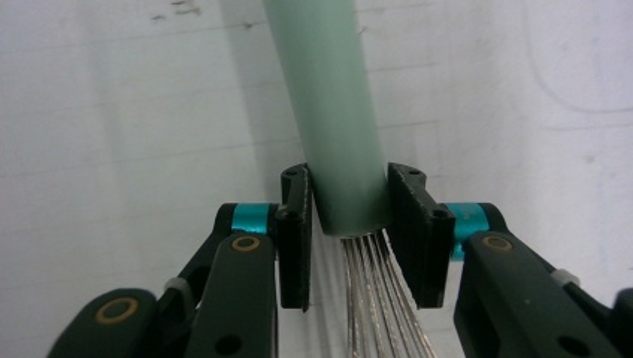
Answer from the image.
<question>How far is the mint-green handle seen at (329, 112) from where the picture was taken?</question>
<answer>About 8.3cm from the camera.</answer>
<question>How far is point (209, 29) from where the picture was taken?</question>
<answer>About 10.2cm from the camera.</answer>
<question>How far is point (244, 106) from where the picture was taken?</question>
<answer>About 10.6cm from the camera.</answer>
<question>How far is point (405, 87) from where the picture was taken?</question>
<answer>About 10.7cm from the camera.</answer>
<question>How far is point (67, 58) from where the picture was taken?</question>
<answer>About 10.2cm from the camera.</answer>
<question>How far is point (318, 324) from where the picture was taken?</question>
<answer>About 11.8cm from the camera.</answer>
